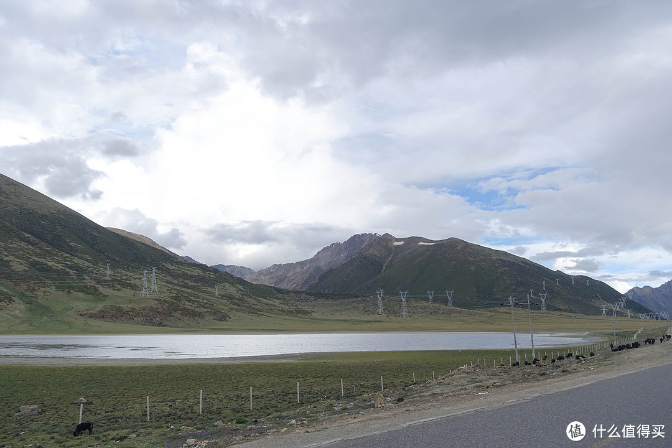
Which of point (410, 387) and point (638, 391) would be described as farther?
point (410, 387)

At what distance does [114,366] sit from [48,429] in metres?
38.7

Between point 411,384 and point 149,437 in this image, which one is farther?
point 411,384

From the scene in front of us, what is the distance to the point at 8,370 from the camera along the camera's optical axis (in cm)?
5947

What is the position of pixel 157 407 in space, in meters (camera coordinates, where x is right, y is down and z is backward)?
(-15.88, 16.33, -37.75)

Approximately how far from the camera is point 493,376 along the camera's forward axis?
158ft

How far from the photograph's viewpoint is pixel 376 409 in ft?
94.9

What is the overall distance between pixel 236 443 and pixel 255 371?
142 feet

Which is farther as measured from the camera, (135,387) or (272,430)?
(135,387)

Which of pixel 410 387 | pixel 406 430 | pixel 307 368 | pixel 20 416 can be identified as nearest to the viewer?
pixel 406 430

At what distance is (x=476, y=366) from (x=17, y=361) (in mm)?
73263

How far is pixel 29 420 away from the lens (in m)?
33.2

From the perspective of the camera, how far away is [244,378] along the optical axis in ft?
180

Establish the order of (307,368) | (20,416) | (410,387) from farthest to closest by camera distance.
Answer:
(307,368) > (410,387) > (20,416)

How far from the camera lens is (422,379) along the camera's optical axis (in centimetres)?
5084

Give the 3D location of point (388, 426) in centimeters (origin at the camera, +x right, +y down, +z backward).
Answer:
(256, 986, -2062)

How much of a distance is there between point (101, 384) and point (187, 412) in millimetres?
22321

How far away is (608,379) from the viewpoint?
32.8 metres

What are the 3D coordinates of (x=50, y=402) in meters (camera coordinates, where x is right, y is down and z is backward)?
(-26.83, 16.82, -39.84)

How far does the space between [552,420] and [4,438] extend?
33.5 metres

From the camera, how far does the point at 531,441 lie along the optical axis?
53.3ft

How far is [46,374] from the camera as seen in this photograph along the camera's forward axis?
56531 millimetres

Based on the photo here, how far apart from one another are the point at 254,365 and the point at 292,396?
29.2 meters
